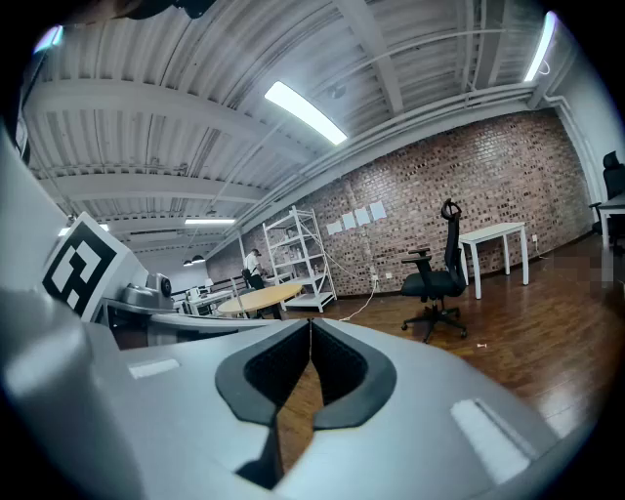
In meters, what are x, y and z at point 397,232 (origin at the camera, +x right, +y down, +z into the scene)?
(1.392, -0.241, 2.199)

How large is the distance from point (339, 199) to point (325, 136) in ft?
4.279

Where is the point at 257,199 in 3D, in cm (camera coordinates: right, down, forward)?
(-126.4, -111.4, 322.9)

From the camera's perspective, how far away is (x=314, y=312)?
8.569ft

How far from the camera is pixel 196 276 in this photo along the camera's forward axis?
191.79 inches

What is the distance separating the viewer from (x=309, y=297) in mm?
2983

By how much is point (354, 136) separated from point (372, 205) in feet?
4.403

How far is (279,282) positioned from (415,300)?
262.6 cm

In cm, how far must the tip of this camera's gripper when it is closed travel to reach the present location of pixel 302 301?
290.6

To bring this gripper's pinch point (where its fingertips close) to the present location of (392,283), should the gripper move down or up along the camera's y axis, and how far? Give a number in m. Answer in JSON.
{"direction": "down", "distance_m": 0.562}

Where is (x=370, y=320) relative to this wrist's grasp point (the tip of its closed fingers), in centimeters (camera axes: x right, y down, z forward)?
(78.7, 92.0, 167.5)

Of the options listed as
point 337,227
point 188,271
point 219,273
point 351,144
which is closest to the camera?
point 351,144

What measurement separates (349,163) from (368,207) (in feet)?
3.049

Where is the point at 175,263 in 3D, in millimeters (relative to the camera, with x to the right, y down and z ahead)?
(-5066, 573, 4330)

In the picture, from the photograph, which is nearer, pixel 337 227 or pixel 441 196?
pixel 441 196

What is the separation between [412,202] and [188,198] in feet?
14.584

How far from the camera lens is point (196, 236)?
15.242 ft

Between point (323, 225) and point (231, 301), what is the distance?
212.6cm

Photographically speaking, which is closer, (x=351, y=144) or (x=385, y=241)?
(x=351, y=144)

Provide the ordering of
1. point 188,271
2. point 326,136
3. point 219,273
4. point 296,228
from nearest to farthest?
point 326,136
point 296,228
point 188,271
point 219,273

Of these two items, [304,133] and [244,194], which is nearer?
[304,133]

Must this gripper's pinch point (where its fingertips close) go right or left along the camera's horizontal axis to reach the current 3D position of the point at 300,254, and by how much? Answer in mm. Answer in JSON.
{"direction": "left", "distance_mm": 211}

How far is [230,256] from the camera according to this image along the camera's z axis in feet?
17.452

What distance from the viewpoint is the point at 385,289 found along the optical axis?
2388 mm

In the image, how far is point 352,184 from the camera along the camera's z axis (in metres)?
2.546

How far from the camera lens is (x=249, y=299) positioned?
154.3cm

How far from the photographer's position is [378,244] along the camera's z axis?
7.880ft
